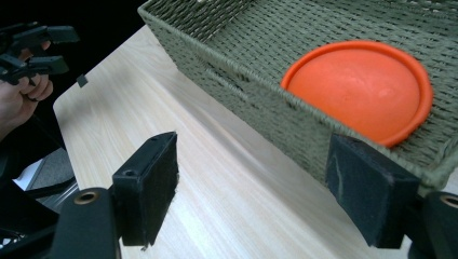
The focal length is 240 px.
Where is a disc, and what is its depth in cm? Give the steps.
Pixel: (357, 90)
Endpoints: (311, 52), (426, 118)
Size in pixels = √((426 − 311)² + (118 − 52)²) = 133 px
True size ≈ 14.2 cm
Distance from the camera = focal length × true size ÷ size in pixels = 240 × 14.2 ÷ 133 = 25.6 cm
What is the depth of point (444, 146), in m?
0.213
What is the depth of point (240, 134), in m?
0.308
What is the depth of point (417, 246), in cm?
6.5
